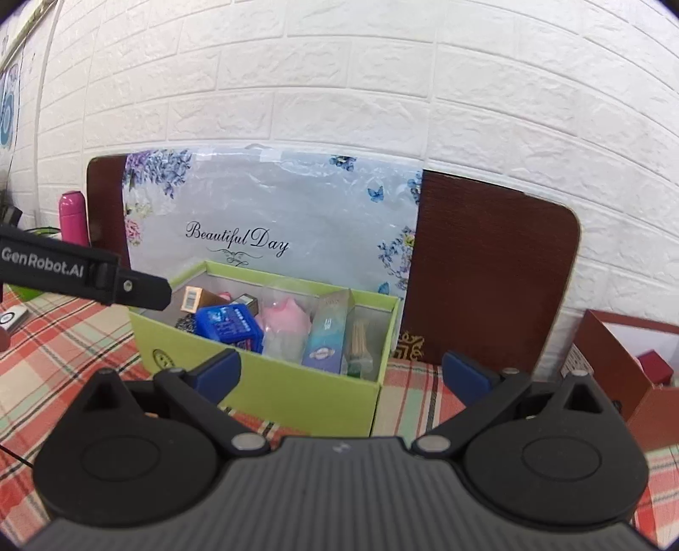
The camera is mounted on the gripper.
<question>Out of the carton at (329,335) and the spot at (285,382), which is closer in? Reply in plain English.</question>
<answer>Pretty sure it's the spot at (285,382).</answer>
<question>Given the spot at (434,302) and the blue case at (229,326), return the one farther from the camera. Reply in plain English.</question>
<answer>I'd go with the spot at (434,302).</answer>
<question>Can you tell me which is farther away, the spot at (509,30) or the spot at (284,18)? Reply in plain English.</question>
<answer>It would be the spot at (284,18).</answer>
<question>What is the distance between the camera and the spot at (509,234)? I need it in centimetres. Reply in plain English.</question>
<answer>Its depth is about 33.3 cm.</answer>
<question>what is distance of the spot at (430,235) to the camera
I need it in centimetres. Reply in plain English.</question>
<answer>It's roughly 35.9 cm from the lens.</answer>
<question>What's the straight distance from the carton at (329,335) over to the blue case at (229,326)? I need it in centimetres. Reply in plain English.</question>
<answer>Roughly 9.9 cm.</answer>
